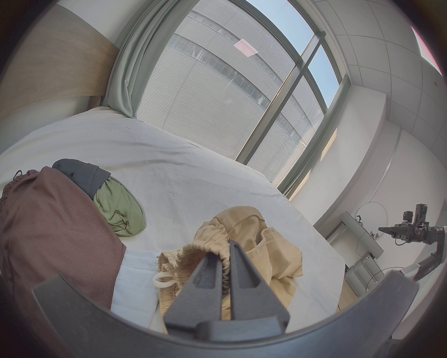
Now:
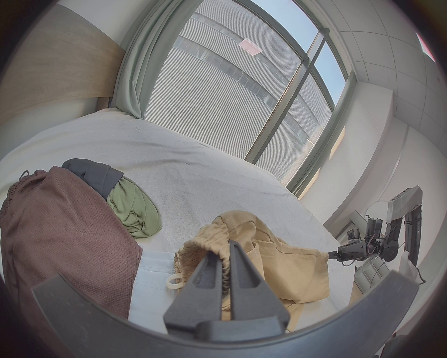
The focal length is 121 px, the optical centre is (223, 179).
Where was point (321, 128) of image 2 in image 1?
[314, 130]
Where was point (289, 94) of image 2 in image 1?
[282, 95]
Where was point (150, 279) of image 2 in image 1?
[132, 276]
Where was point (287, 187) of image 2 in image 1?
[278, 187]
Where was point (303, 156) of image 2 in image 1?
[295, 157]
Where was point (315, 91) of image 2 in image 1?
[308, 93]
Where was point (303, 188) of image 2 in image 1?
[294, 189]
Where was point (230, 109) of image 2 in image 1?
[222, 109]
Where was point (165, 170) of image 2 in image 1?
[152, 170]
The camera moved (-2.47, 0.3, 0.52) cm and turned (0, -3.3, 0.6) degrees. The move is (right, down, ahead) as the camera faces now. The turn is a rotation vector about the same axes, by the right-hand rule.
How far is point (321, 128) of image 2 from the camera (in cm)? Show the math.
In image 1: (314, 130)
Lens distortion: too large to triangulate
Depth: about 165.3 cm
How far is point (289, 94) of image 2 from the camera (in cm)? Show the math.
In image 1: (282, 95)
Lens distortion: too large to triangulate
Depth: about 116.4 cm
